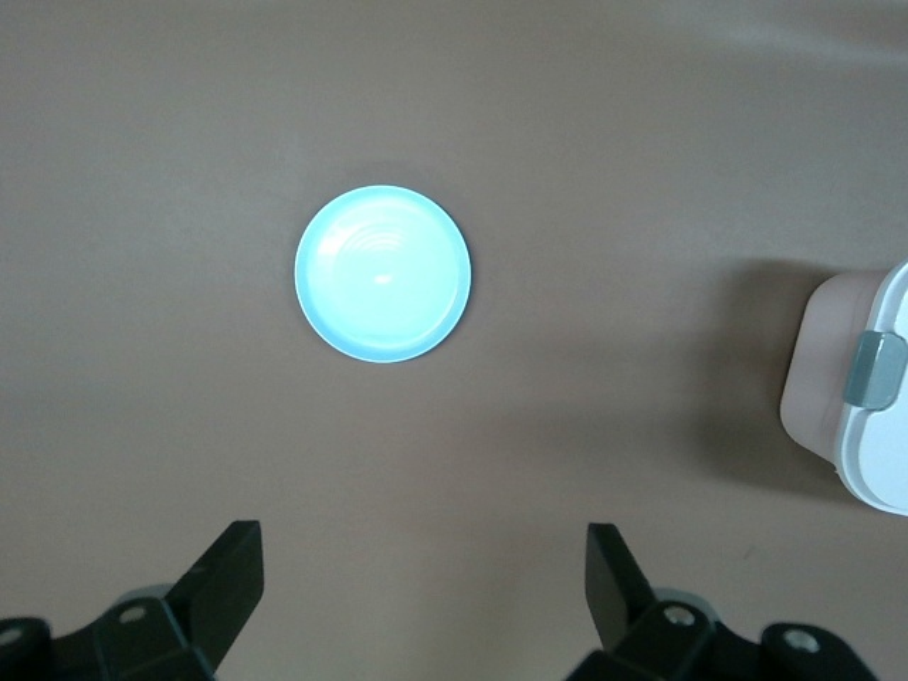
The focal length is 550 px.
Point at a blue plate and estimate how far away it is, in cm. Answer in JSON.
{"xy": [383, 258], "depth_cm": 58.9}
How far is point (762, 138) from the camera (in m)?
0.582
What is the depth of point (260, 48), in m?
0.567
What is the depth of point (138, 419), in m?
0.612
